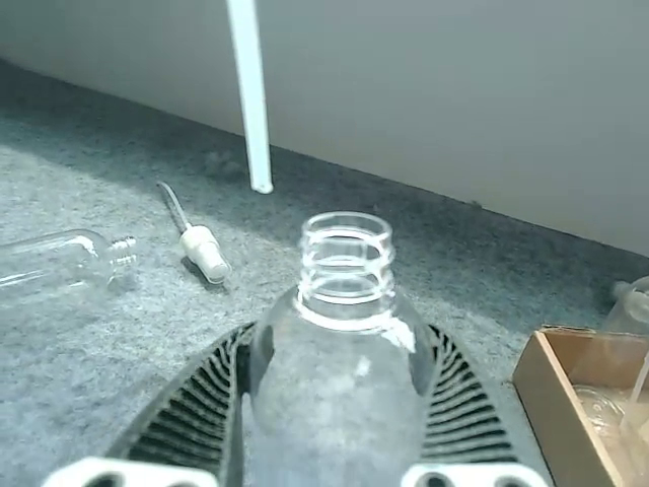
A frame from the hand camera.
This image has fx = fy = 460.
In this image, the depth of the dip tube at [249, 96] is roughly 7.3cm.
Weighing the surface at [606, 241] against the surface at [63, 303] for camera distance, the nearer is the surface at [63, 303].
Between the surface at [483, 442] and the surface at [84, 414], the object deeper in the scene is the surface at [84, 414].
Relative to the camera, the surface at [220, 315] sits at a depth of 29.2cm.
Measured from the camera, the surface at [618, 372] is 27.7cm away.
